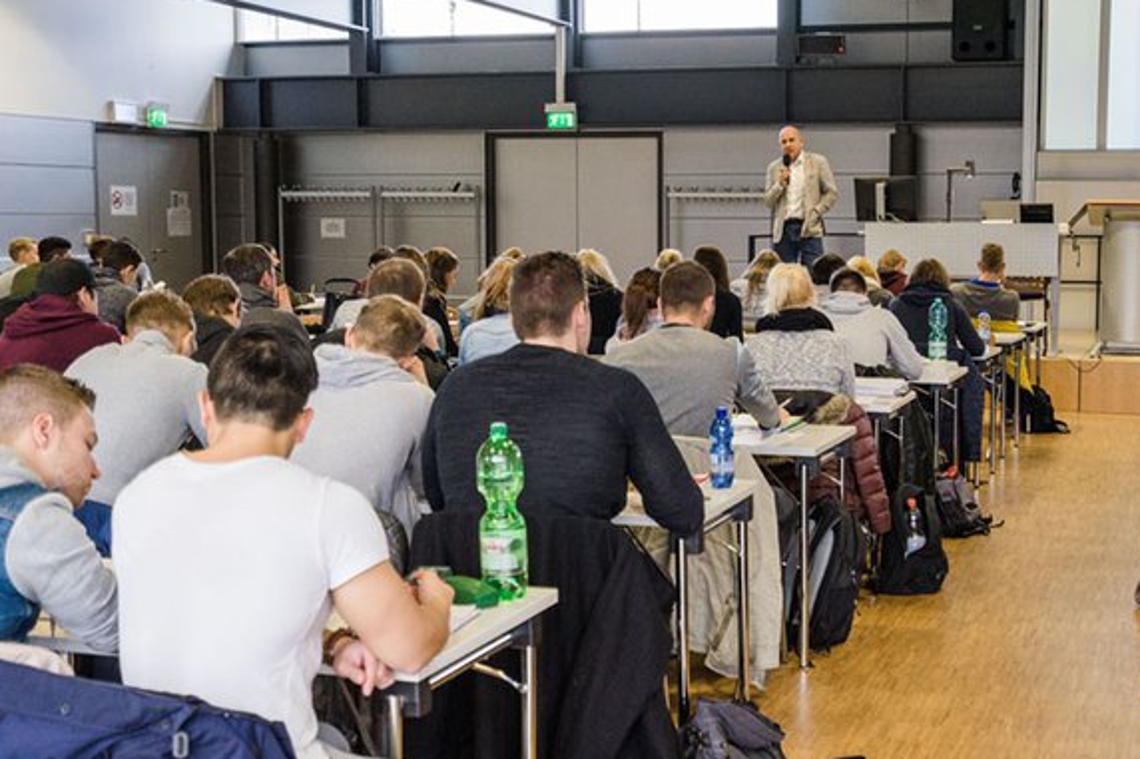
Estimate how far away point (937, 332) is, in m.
8.79
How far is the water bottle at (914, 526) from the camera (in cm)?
669.9
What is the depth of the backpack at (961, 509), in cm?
791.0
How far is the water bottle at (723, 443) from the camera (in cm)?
467.6
